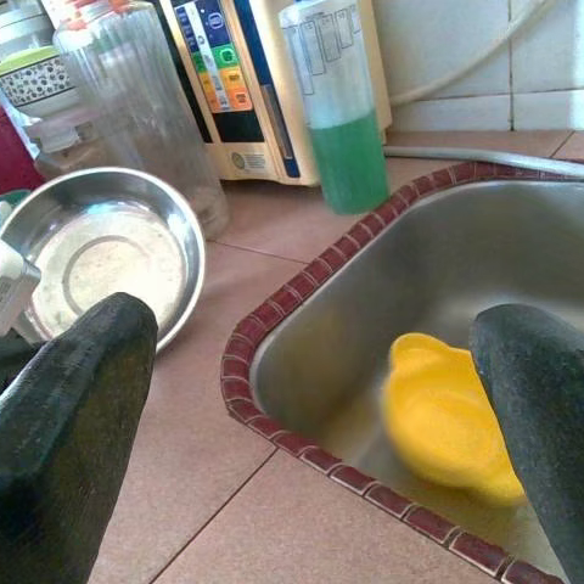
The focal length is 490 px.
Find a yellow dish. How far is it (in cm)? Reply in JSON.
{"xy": [447, 421], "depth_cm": 36.4}
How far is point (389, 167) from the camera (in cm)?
49.5
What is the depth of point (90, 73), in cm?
40.4
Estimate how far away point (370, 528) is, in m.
0.199
